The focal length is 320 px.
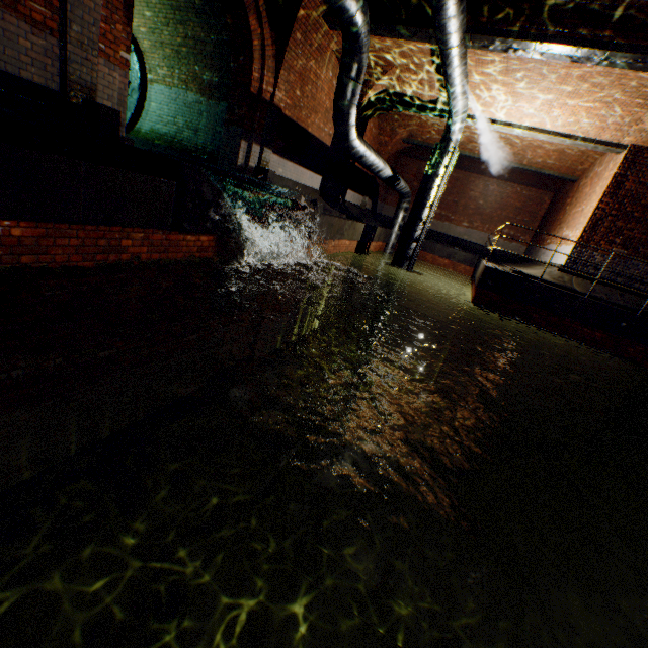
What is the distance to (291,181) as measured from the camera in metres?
11.1

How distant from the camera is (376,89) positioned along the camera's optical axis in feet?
37.6

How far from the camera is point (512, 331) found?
32.5 feet

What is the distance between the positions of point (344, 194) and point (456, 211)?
8.94 metres

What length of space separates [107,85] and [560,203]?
1821 cm

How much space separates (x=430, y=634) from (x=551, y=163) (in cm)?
1681

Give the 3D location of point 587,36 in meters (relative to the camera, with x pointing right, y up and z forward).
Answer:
(4.86, 5.29, 5.97)

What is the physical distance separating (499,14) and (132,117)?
10.5 m

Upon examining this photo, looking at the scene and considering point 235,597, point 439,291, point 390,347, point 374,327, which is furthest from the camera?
point 439,291

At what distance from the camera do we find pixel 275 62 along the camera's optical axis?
27.4 ft

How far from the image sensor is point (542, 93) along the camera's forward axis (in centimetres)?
900

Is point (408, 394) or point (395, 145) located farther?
point (395, 145)

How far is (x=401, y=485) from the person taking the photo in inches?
313

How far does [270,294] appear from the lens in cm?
852

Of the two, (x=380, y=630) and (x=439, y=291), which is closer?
(x=380, y=630)

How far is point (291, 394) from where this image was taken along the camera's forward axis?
9305 mm

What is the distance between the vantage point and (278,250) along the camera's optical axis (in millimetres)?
8086

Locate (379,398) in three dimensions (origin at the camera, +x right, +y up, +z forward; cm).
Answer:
(181, -245, 1066)

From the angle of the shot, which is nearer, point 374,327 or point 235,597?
point 235,597

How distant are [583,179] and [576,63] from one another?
8586 millimetres

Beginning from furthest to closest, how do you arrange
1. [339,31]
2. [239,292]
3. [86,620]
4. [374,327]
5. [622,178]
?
1. [374,327]
2. [622,178]
3. [339,31]
4. [239,292]
5. [86,620]

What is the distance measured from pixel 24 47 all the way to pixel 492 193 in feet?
70.1

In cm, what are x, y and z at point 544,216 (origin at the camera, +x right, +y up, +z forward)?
(1244, 609, 1830)
